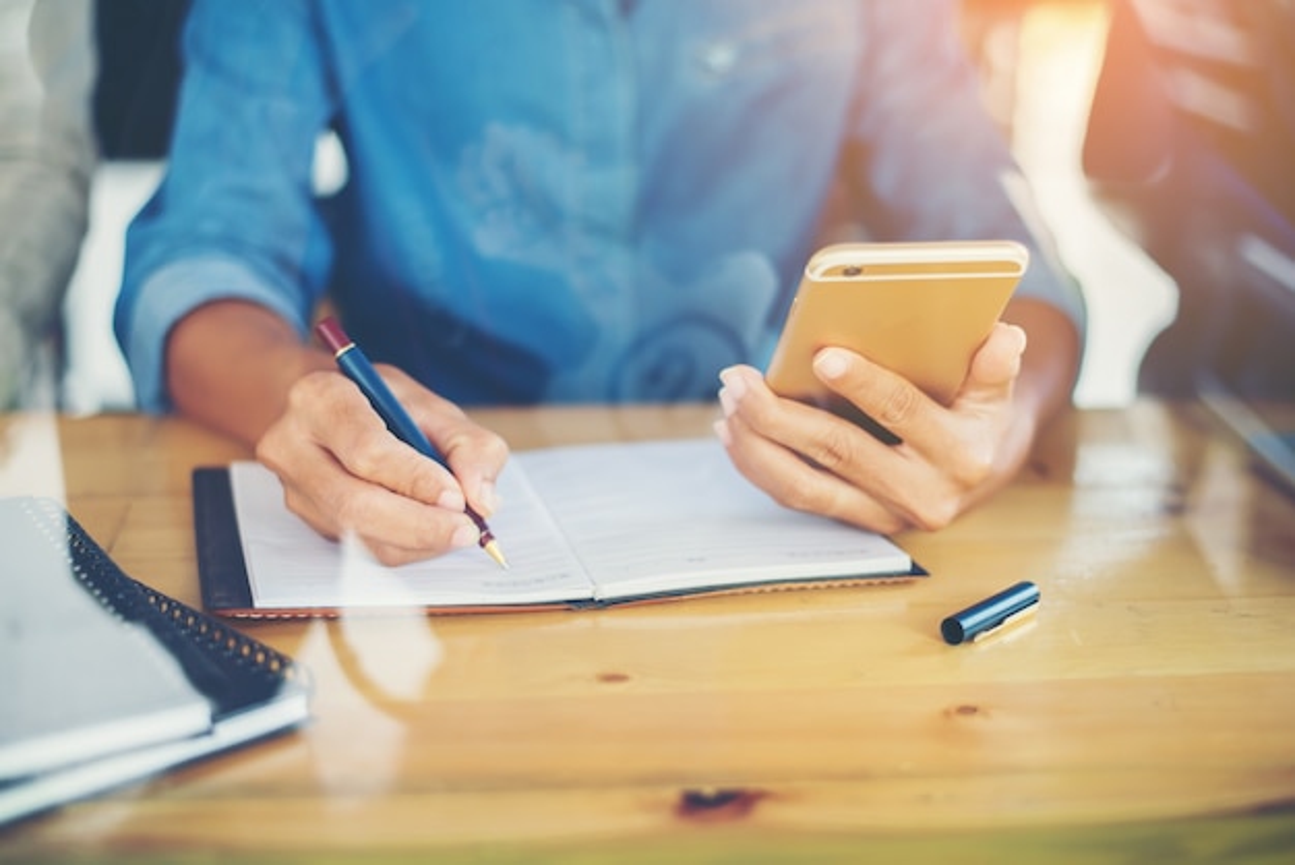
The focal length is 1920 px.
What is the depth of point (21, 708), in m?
0.59
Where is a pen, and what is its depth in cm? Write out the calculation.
Location: (392, 412)
Endpoints: (321, 321), (507, 565)
Size in pixels = √((507 - 321)² + (565 - 321)²) = 307 px
Physical size ≈ 11.6 cm
Distance = focal length × physical size / size in pixels = 1920 × 11.6 / 307 = 72.5 cm
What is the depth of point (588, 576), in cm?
72.5
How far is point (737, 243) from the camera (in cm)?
108.8
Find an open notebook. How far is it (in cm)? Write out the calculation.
Location: (543, 539)
Endpoints: (201, 551), (902, 551)
Size in pixels = 902 - 201 = 701 px
Physical size ≈ 27.6 cm
Distance = focal length × physical size / size in pixels = 1920 × 27.6 / 701 = 75.6 cm
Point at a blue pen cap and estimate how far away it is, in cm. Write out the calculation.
Location: (989, 613)
Endpoints: (944, 636), (1037, 588)
Size in pixels = √((1037 - 944)² + (636 - 588)²) = 105 px
Physical size ≈ 3.9 cm
Distance = focal length × physical size / size in pixels = 1920 × 3.9 / 105 = 71.3 cm
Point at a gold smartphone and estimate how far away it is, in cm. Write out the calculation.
Location: (896, 315)
Endpoints: (770, 361), (1029, 261)
Size in pixels = √((1029 - 770)² + (361 - 261)²) = 278 px
Physical size ≈ 10.4 cm
Distance = focal length × physical size / size in pixels = 1920 × 10.4 / 278 = 71.8 cm
